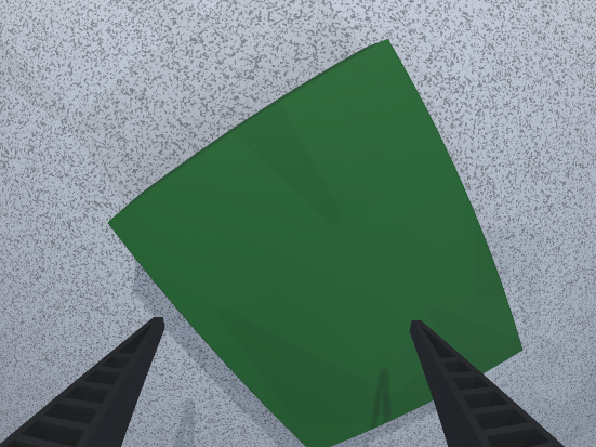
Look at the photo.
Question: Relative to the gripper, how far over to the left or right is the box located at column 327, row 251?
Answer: 1.7 cm right

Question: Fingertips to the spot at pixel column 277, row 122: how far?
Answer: About 7.9 cm

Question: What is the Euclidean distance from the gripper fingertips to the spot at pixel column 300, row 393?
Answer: About 7.9 cm

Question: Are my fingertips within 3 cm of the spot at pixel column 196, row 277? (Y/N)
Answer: N

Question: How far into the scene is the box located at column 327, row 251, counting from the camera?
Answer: About 17.5 cm

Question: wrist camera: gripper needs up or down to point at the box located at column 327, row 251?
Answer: Up

